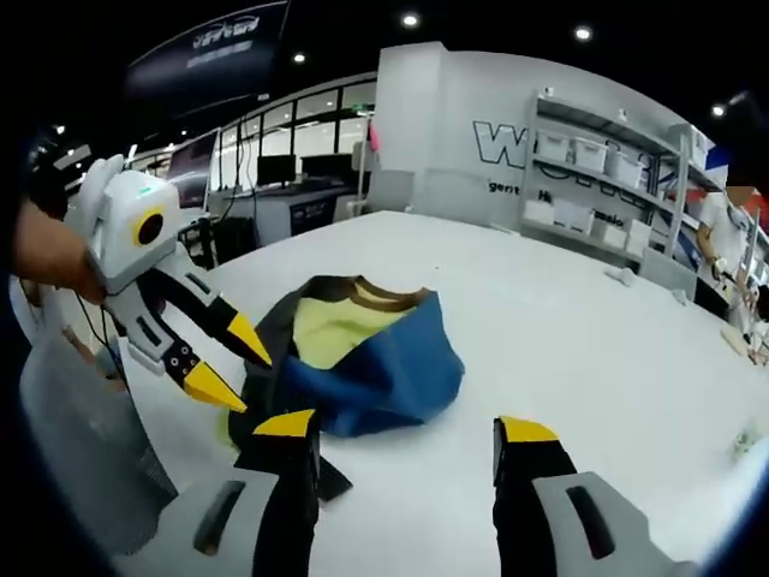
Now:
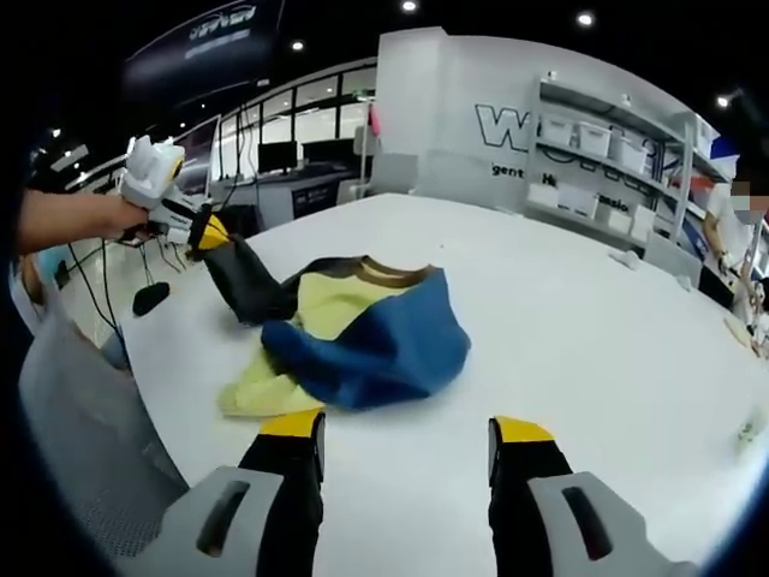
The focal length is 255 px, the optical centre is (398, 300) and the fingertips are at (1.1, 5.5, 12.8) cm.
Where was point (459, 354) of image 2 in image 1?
[453, 380]
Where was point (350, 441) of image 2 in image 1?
[347, 466]
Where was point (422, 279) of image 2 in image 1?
[416, 303]
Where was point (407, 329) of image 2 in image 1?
[402, 356]
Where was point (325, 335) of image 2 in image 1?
[320, 365]
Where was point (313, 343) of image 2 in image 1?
[308, 372]
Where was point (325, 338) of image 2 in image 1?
[320, 367]
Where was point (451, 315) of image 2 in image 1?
[445, 341]
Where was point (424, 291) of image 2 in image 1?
[418, 316]
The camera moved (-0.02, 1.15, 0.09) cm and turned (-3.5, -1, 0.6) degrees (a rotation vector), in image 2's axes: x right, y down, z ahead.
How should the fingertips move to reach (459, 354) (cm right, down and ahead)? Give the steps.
Match in image 1: (453, 380)
Lens distortion: too large to triangulate
Depth ≈ 23.3 cm
Right of the camera ≈ 5.8 cm
Down from the camera ≈ 5.0 cm
From the fingertips = (right, down, depth) - fingertips = (5.8, 5.0, 23.3) - (1.1, 5.5, 12.8) = (4.7, -0.5, 10.5) cm
Would closing now pinch that exact spot? no
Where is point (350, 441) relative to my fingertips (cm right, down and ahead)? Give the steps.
Match in image 1: (347, 466)
Lens distortion: too large to triangulate
Depth ≈ 18.6 cm
Right of the camera ≈ -4.0 cm
Down from the camera ≈ 11.7 cm
From the fingertips = (right, down, depth) - fingertips = (-4.0, 11.7, 18.6) - (1.1, 5.5, 12.8) = (-5.1, 6.2, 5.8) cm
Would closing now pinch that exact spot? no
